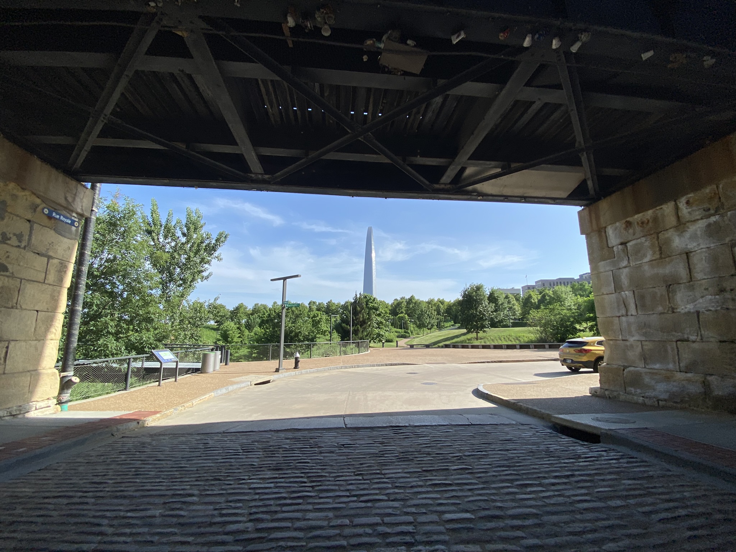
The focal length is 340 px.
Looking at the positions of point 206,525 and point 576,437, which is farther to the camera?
point 576,437

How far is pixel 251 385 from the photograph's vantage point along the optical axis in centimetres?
1251

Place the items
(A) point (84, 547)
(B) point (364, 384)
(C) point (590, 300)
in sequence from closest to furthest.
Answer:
(A) point (84, 547) → (B) point (364, 384) → (C) point (590, 300)

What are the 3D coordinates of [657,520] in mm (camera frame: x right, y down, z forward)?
(2216, 1867, 2574)

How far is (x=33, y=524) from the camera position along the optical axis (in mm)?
2617

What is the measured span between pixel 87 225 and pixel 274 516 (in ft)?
29.3

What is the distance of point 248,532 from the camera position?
8.04 feet

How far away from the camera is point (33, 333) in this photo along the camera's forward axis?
590 cm

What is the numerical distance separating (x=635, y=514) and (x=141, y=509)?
13.3 ft

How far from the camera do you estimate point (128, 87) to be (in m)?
5.23

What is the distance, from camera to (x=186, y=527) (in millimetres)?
2547

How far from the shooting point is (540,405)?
691 centimetres

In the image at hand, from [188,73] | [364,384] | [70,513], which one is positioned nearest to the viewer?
[70,513]

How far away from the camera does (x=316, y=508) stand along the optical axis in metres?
2.84

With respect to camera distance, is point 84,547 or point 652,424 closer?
point 84,547

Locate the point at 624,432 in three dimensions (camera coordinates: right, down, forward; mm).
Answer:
(3601, 2200, 4723)

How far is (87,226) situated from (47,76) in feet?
14.0

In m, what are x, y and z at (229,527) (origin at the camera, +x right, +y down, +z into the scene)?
(-1.04, 1.88, 2.52)

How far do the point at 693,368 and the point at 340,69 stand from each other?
7547 mm

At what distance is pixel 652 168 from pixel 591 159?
4.86 ft

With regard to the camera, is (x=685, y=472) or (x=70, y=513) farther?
(x=685, y=472)

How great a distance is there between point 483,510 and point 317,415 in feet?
15.3

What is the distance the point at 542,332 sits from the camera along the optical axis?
126ft
